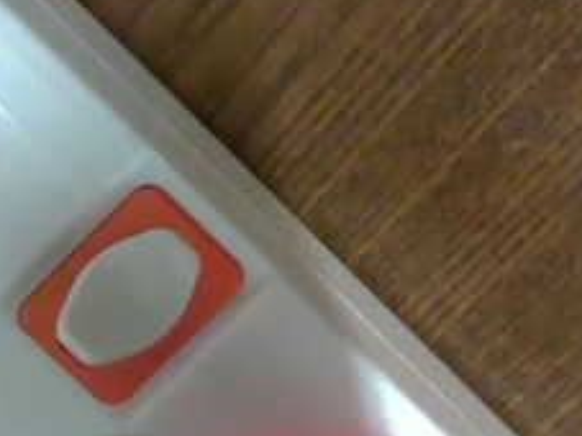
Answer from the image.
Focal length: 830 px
the surface at (352,280) range from camera ... 4 in.
the surface at (301,139) distance from viewpoint ... 5 in.
the surface at (544,106) camera depth ... 4 in.
sensor-to-surface at (539,139) distance ... 4 in.
depth at the surface at (490,214) ... 4 in.
depth at the surface at (534,70) ... 4 in.
